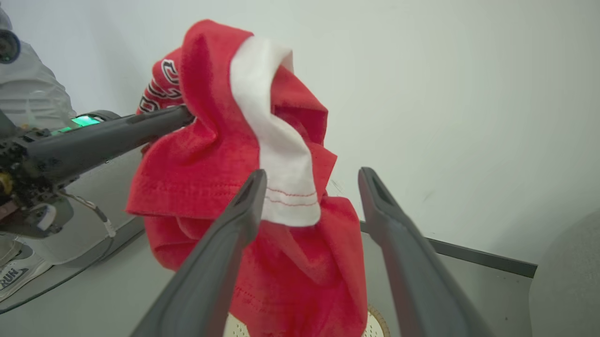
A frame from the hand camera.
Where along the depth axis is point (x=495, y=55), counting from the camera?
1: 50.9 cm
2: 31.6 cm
2
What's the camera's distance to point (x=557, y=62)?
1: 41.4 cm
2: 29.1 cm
2
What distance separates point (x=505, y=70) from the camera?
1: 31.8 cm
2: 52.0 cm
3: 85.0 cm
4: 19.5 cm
1
